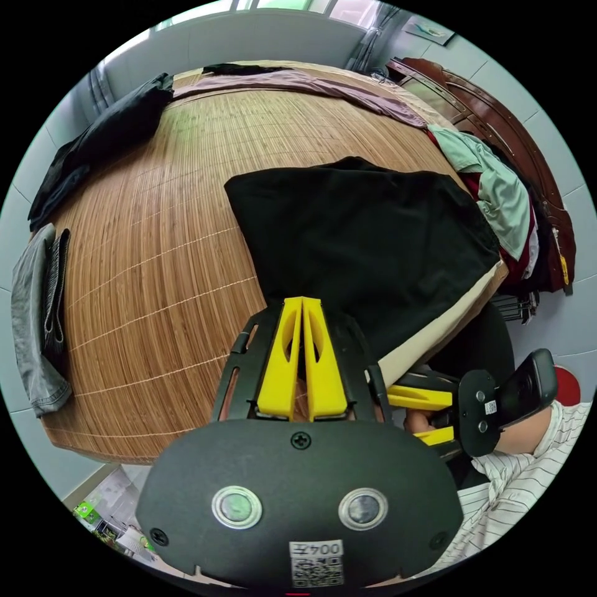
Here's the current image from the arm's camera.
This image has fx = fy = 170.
Input: Distance between the spot at column 250, row 188 and the spot at column 278, row 236 please
In m, please. Use a full sentence.
Output: Measured in 3D, the distance from the spot at column 250, row 188 to the spot at column 278, row 236 is 0.067 m.
Input: Distance between the spot at column 238, row 295 and the spot at column 166, row 425 please
In m, please. Use a full sentence.
Output: Measured in 3D, the distance from the spot at column 238, row 295 to the spot at column 166, row 425 is 0.170 m.
Input: Distance between the spot at column 153, row 263 and the spot at column 303, row 186 please
In m, please. Use a full sentence.
Output: Measured in 3D, the distance from the spot at column 153, row 263 to the spot at column 303, row 186 is 0.196 m.
Input: What is the distance between the camera and the spot at column 278, row 236 (m)? Use a full sentence.
Output: The scene depth at the spot at column 278, row 236 is 0.169 m.
Input: distance camera the spot at column 250, row 188
In m, please. Use a full sentence.
Output: From the lens, the spot at column 250, row 188 is about 0.163 m away.
Input: Quick one: depth of the spot at column 238, row 295 (m)? Use a full sentence.
Output: The depth of the spot at column 238, row 295 is 0.170 m.
